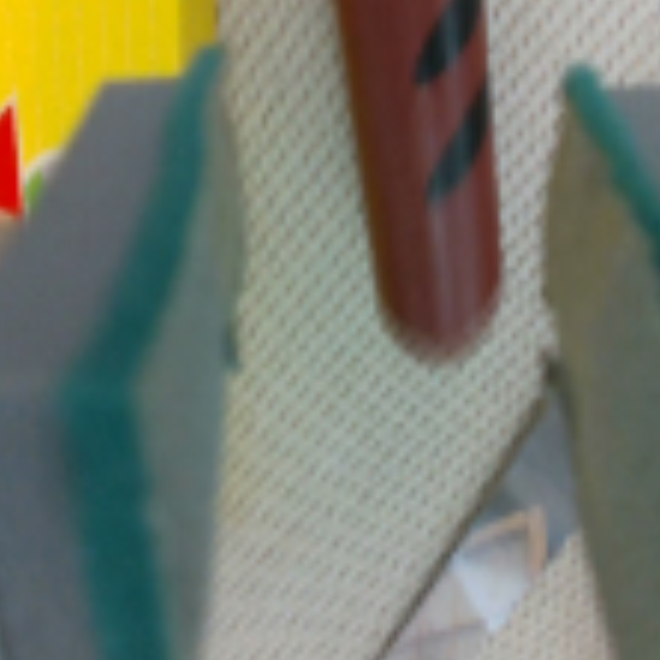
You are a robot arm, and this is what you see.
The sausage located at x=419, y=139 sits 10.1 cm from the camera.
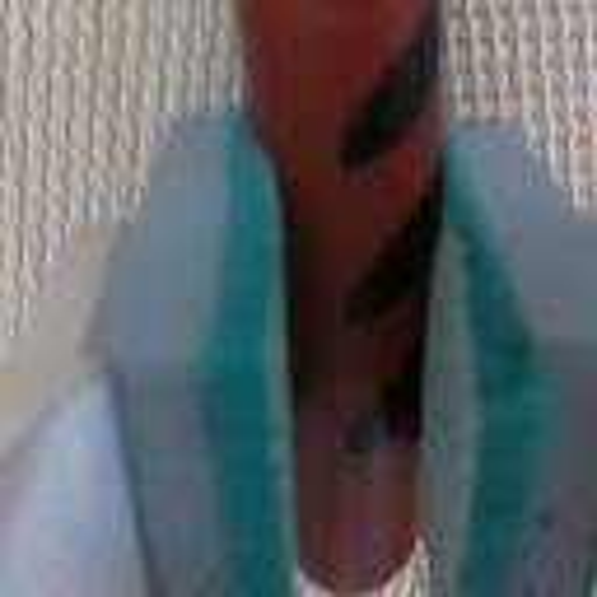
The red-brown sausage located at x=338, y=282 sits 6.9 cm from the camera.
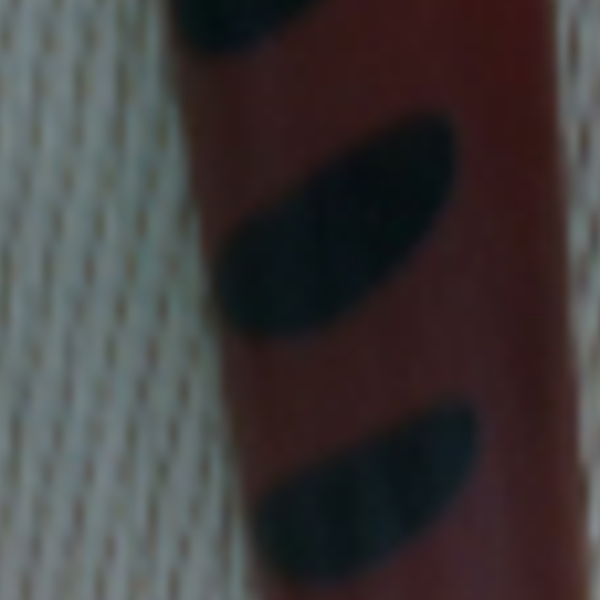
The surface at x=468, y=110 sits 7.0 cm from the camera.
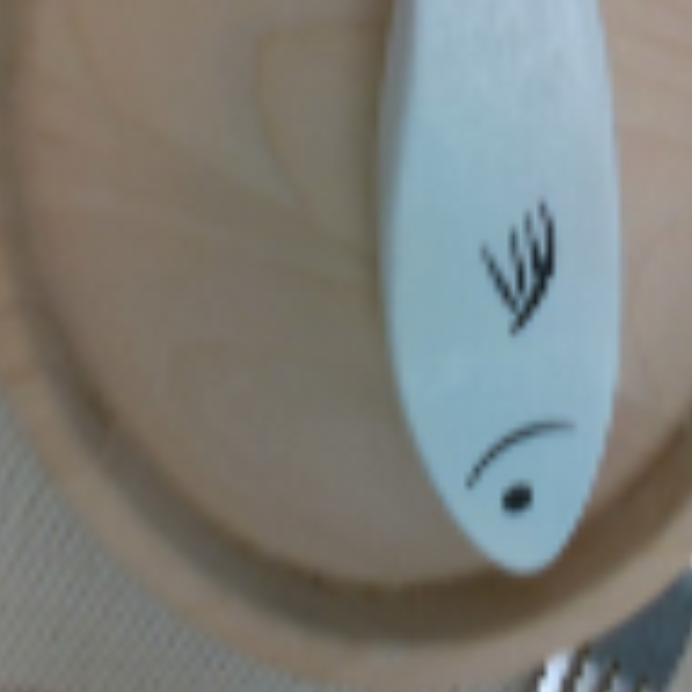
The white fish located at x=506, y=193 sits 12.0 cm from the camera.
